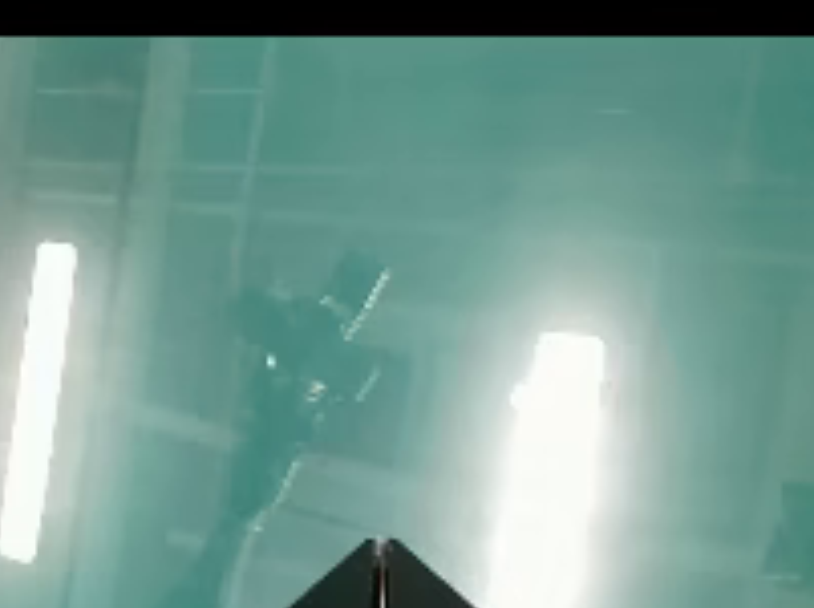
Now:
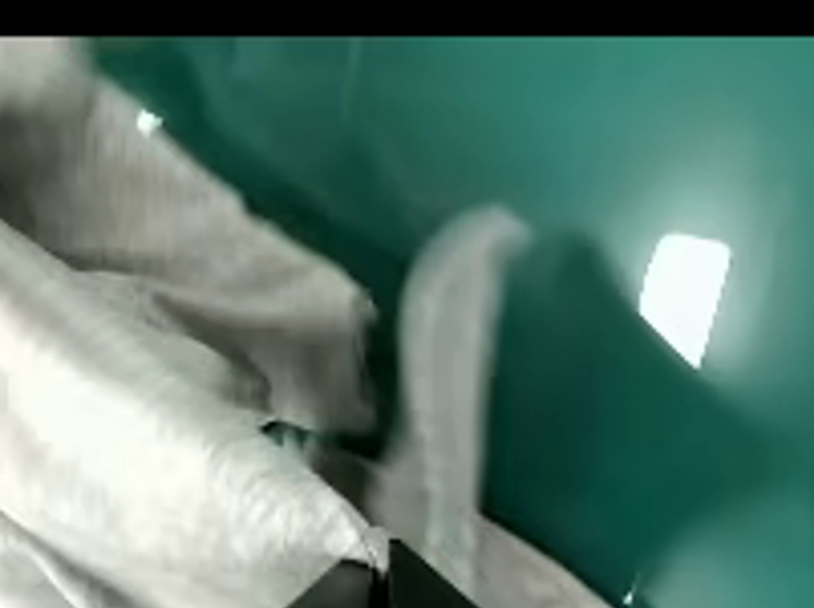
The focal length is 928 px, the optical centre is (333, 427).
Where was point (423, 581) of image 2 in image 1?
on the gripper
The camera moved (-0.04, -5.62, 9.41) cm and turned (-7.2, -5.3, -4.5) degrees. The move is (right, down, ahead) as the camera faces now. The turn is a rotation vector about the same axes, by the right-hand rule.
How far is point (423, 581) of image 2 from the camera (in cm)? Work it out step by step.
In image 1: it moves with the camera, so can't triangulate
Depth by eye ~ 14.4 cm
